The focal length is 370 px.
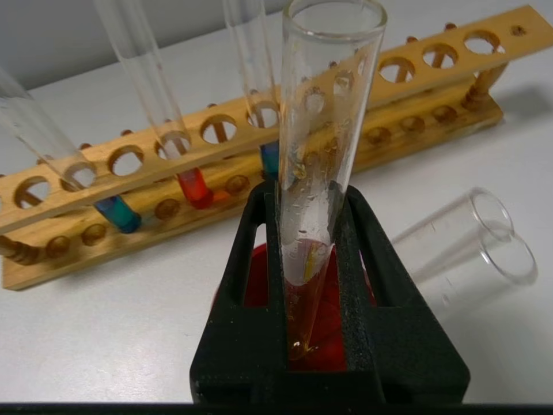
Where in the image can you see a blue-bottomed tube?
(119,211)

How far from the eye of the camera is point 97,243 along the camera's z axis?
28.8 centimetres

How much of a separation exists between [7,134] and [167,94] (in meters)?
0.28

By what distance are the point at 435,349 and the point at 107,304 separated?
0.862ft

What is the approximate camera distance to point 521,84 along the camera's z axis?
33.1 centimetres

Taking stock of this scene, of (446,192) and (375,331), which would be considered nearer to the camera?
(375,331)

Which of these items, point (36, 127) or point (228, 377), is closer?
point (228, 377)

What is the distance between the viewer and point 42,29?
13.73 inches

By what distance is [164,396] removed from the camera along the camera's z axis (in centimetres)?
24.6

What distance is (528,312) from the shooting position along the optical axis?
0.814 ft

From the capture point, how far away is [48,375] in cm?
25.8

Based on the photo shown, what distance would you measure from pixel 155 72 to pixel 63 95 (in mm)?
270

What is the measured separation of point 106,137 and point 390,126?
259mm

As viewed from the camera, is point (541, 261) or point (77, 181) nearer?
point (77, 181)

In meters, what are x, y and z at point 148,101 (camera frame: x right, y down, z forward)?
(-0.063, -0.053, 0.183)

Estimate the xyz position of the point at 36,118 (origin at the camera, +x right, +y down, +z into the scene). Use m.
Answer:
(-0.112, -0.042, 0.170)

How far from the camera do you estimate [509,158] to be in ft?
0.99

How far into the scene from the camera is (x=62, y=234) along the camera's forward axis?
11.39 inches
